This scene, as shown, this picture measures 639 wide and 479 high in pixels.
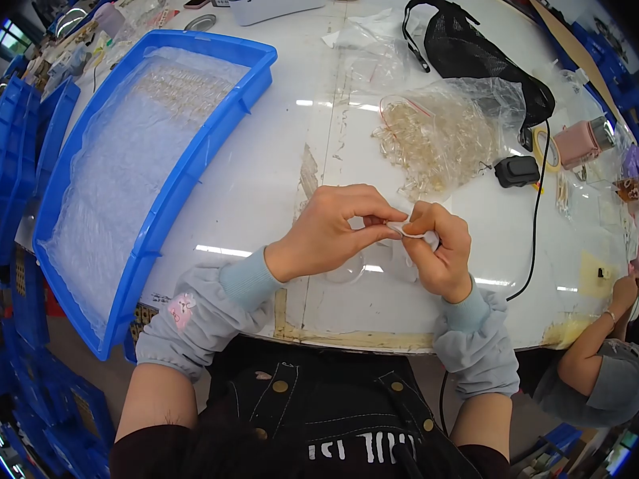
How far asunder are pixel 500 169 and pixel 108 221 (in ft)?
2.20

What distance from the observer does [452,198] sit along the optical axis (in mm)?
319

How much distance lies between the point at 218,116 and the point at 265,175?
0.11 meters

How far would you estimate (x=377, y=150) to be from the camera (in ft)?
1.07

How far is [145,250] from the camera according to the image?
25.7cm

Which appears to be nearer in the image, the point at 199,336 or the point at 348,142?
the point at 199,336

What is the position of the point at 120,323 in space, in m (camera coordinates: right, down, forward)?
(-0.292, 0.121, 0.256)

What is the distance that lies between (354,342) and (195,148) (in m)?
0.32

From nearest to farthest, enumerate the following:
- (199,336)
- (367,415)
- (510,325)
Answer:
(367,415)
(199,336)
(510,325)

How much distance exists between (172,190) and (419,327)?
37.3 cm

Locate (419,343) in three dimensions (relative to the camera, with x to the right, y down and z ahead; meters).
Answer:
(0.147, 0.149, 0.312)

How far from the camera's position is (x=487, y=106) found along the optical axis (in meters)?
0.29

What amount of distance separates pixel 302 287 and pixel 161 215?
20.5cm

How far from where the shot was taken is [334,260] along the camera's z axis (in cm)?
23.7

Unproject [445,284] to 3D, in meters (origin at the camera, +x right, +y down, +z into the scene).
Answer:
(0.129, 0.045, 0.223)

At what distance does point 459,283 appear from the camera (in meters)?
0.23

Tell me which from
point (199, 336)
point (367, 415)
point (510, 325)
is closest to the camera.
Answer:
point (367, 415)

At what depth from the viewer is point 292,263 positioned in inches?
9.33

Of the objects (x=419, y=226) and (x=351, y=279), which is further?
(x=351, y=279)

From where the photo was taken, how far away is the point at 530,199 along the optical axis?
316mm

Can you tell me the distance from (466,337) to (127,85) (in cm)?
75.6

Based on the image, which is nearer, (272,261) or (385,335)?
(272,261)

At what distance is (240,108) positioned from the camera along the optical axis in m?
0.29
